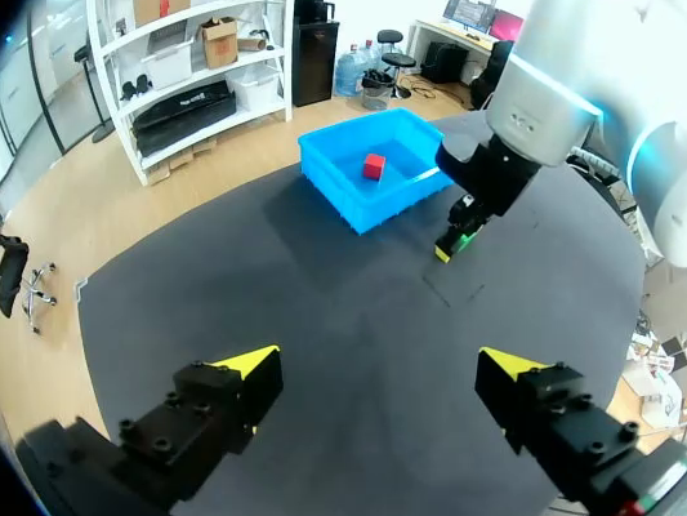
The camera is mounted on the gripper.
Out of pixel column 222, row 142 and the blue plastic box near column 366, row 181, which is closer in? The blue plastic box near column 366, row 181
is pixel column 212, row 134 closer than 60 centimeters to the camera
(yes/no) No
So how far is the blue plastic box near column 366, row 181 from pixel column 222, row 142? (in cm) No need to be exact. 160 centimeters
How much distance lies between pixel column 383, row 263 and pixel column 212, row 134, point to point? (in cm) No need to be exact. 165 centimeters
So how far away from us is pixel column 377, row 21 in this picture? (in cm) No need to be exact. 166 centimeters
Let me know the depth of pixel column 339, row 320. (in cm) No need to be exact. 31 centimeters
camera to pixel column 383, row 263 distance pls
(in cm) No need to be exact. 35 centimeters
